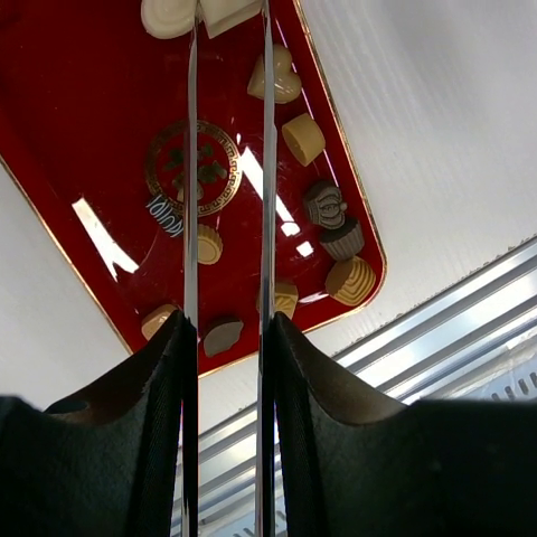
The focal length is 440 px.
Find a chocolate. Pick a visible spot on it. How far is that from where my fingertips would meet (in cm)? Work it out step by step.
Where the fingertips would meet: pixel (228, 324), depth ~ 14.9 cm
Chocolate: pixel (342, 243), depth ~ 25.8 cm
Ahead = object depth - fingertip depth = 25.8 - 14.9 = 10.9 cm
Right of the fingertips ~ 6.5 cm
Down from the fingertips ~ -3.4 cm
Distance = sqrt(ahead**2 + right**2 + down**2) = sqrt(10.9**2 + 6.5**2 + (-3.4)**2) = 13.1 cm
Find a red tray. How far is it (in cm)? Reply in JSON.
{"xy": [74, 95], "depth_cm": 23.2}
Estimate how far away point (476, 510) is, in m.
0.030
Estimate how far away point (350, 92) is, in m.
0.242
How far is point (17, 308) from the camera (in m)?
0.281
